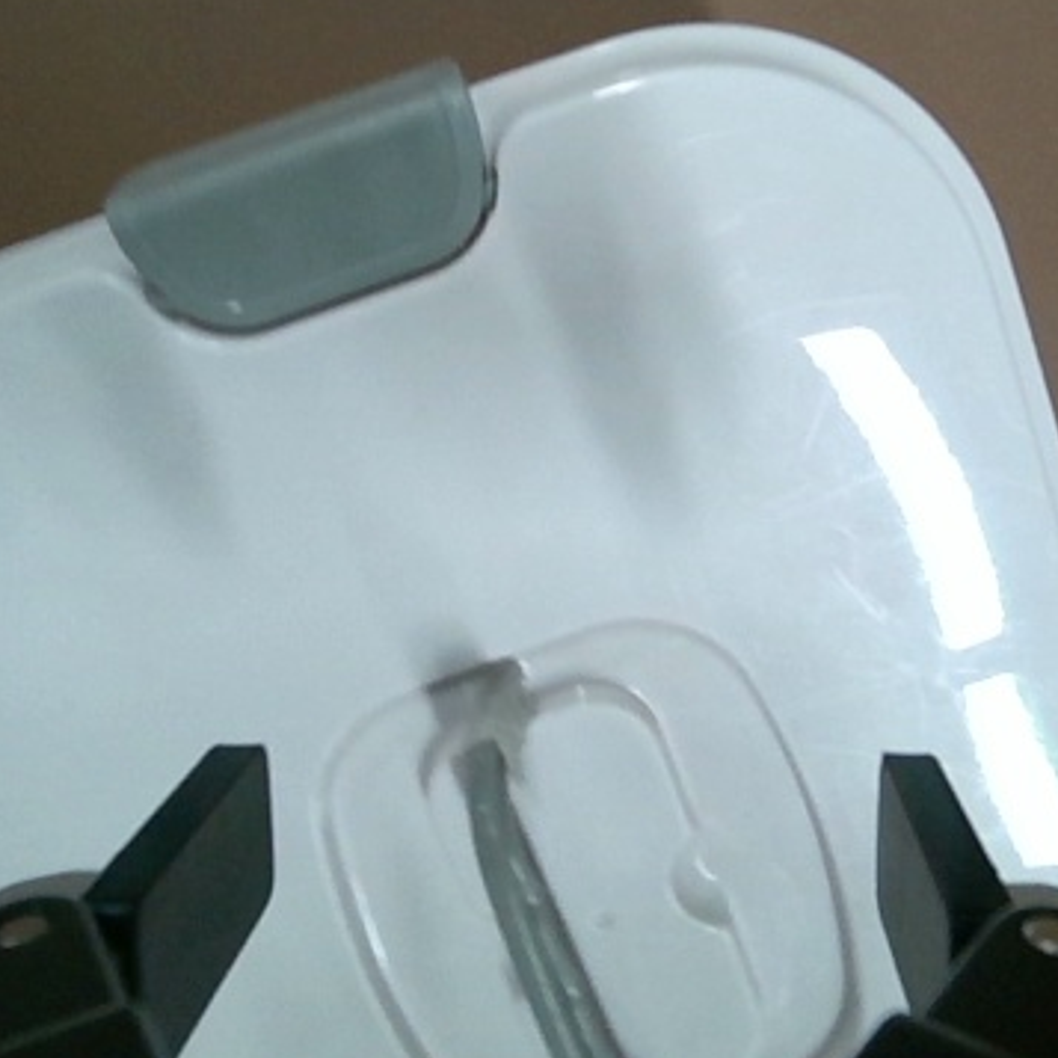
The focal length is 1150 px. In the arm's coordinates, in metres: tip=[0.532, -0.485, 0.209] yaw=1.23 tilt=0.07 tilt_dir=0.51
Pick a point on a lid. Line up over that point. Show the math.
Lid: pixel (694, 448)
Where the gripper would land: (580, 649)
Gap right in the image ~ 0.024 m
Gap up in the image ~ 0.043 m
Image right, in the arm's axes = (cos(yaw), sin(yaw)) = (cos(1.23), sin(1.23)) = (0.334, 0.942)
Image up, in the arm's axes = (-sin(yaw), cos(yaw)) = (-0.942, 0.334)
Move = gap right * image right + gap up * image up = 0.024 * (0.334, 0.942) + 0.043 * (-0.942, 0.334) = (-0.032, 0.037) m
Target = tip + move = (0.532, -0.485) + (-0.032, 0.037) = (0.500, -0.448) m
Length of the move = sqrt((-0.032)**2 + 0.037**2) = 0.049 m
Lined up before the move (within 0.02 m)? 0.049 >= 0.02, so no
